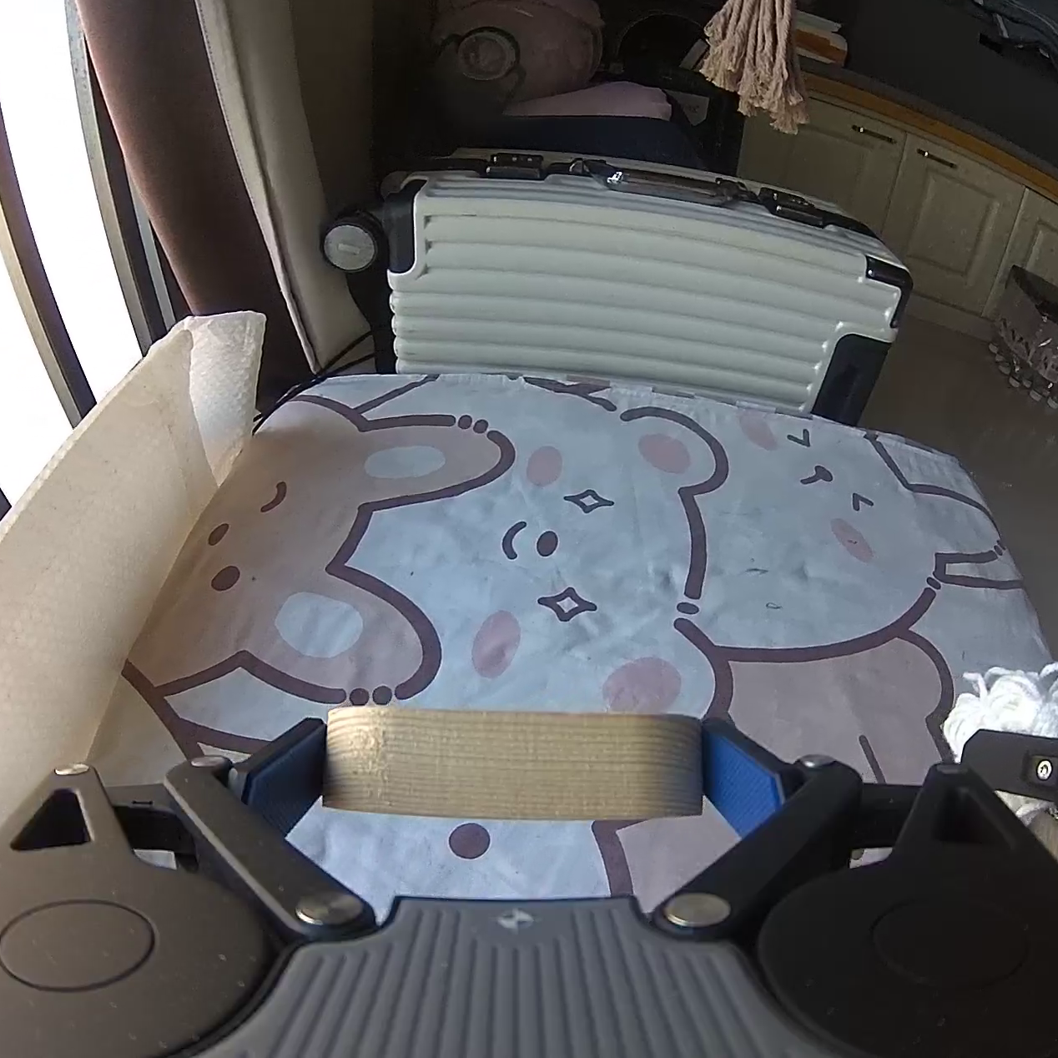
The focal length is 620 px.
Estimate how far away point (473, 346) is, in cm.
55.0
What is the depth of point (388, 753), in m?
0.12
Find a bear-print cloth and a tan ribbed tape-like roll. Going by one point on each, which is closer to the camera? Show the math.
Bear-print cloth: at (512, 543), depth ≈ 44.1 cm
Tan ribbed tape-like roll: at (503, 766), depth ≈ 11.7 cm
Comparison: 11.7 < 44.1
Closer to the camera: tan ribbed tape-like roll
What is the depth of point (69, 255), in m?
0.38
